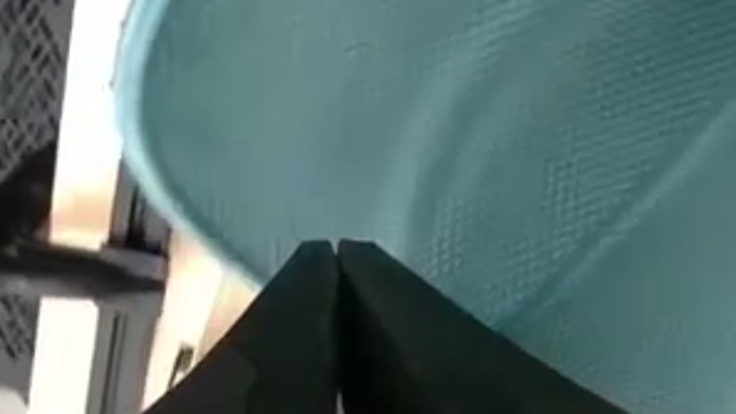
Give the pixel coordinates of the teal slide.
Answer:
(288, 179)

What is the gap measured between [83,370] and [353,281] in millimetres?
244

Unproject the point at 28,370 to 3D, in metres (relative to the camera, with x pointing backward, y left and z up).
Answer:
(-0.637, 0.276, -0.134)

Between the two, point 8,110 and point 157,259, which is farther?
point 8,110

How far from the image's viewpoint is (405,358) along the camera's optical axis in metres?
0.074

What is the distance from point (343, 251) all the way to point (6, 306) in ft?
1.936

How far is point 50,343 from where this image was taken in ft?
1.005

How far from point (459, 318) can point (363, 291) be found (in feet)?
0.041

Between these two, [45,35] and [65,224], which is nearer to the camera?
[65,224]

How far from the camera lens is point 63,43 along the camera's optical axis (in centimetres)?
53.1

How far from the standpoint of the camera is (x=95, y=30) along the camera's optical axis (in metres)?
0.261

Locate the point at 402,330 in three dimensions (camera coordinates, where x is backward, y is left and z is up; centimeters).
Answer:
(-7.8, -0.3, -1.2)

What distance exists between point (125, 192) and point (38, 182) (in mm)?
45

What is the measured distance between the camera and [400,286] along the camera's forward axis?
3.51 inches

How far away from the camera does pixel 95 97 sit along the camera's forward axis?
269mm

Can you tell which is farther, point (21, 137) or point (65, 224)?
point (21, 137)

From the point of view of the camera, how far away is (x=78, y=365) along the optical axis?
303 millimetres

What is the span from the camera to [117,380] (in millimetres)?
307
